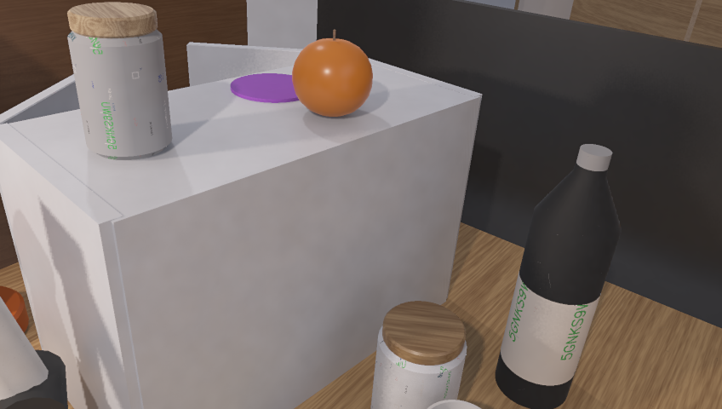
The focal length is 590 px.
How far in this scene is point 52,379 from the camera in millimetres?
518

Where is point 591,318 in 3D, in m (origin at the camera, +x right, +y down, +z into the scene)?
(0.249, 0.123, 0.633)

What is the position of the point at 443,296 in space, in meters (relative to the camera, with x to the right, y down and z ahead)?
(0.117, 0.131, 0.836)

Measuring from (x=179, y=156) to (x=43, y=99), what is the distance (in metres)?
0.209

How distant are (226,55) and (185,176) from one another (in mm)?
410

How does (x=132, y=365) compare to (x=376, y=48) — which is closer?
(x=132, y=365)

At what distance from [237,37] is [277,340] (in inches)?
32.09

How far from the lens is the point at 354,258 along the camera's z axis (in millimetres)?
636

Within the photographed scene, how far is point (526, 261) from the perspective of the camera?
62.8cm

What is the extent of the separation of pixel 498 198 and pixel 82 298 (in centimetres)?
79.2

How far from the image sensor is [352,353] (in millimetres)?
711

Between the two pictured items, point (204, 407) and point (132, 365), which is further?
point (204, 407)

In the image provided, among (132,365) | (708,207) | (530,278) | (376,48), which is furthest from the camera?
(376,48)

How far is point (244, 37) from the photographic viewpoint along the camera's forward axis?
1.237 meters

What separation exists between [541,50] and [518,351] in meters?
0.521

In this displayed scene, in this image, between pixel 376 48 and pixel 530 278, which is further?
pixel 376 48

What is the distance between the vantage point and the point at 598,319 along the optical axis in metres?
0.836

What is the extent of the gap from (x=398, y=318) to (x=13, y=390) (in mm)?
345

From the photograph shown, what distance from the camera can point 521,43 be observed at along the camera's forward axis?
96.9cm

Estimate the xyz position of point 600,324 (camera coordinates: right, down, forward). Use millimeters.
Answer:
(339, 169, 828)

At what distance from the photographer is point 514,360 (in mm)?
671

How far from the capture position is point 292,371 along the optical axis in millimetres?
631

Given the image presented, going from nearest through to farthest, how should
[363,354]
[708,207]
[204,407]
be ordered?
[204,407], [363,354], [708,207]
